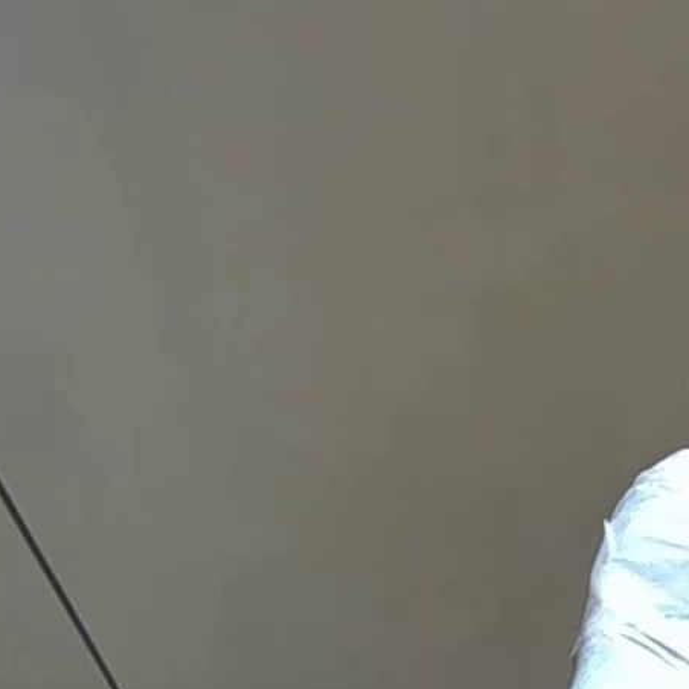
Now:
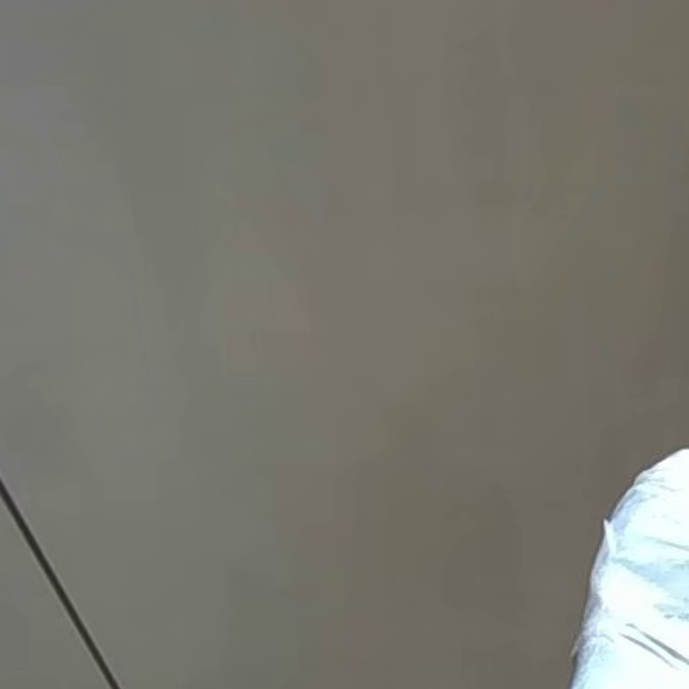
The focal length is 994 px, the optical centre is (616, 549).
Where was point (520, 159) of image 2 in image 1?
[519, 161]
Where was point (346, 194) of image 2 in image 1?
[346, 196]
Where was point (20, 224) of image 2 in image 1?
[20, 227]
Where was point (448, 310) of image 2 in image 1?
[448, 312]
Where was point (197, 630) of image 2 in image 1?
[197, 632]
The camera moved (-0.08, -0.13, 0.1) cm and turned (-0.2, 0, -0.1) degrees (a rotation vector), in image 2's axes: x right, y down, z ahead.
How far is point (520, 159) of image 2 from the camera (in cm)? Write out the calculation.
In image 1: (519, 161)
Lens distortion: small
With the camera's turn undone = (519, 161) rotated by (0.2, 0, 0.1) degrees = (520, 157)
Parallax in y = 157 − 159 = -2 px, too small to triangulate
Estimated depth ≈ 54.5 cm
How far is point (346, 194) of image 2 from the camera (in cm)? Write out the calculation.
In image 1: (346, 196)
Lens distortion: small
With the camera's turn undone = (346, 196) rotated by (0.2, 0, 0.1) degrees = (346, 192)
Parallax in y = 192 − 194 = -2 px, too small to triangulate
Estimated depth ≈ 51.6 cm
